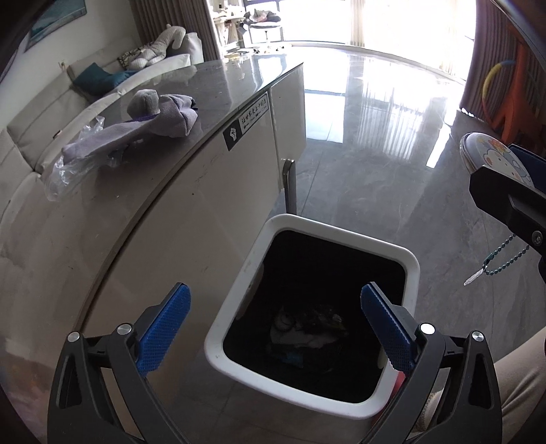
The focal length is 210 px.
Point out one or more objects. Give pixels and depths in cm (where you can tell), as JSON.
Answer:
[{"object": "white-rimmed trash bin", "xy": [408, 263], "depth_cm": 21.2}, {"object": "case", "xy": [485, 154]}, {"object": "purple-grey cloth", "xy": [150, 120]}, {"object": "grey table", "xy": [102, 191], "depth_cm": 16.0}]

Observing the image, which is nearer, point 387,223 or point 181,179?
point 181,179

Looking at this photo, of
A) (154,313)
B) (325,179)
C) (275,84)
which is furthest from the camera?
(325,179)

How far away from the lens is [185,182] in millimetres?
178

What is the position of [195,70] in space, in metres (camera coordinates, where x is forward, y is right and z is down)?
(0.408, -0.207, -0.414)

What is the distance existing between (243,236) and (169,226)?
171 mm

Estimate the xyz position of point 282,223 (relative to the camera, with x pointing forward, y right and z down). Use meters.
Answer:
(0.262, 0.011, -0.007)

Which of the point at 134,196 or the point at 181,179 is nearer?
the point at 134,196

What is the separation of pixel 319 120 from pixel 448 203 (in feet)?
2.355

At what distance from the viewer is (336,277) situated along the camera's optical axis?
312mm

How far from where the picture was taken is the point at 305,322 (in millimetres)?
430

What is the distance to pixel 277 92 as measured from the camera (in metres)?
0.283

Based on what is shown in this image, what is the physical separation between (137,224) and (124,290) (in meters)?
0.056

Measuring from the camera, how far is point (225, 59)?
0.441 meters

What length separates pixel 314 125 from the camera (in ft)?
3.029

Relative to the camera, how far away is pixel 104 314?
0.377 feet

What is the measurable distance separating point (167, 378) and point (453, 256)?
766mm

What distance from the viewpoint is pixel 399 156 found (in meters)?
0.740
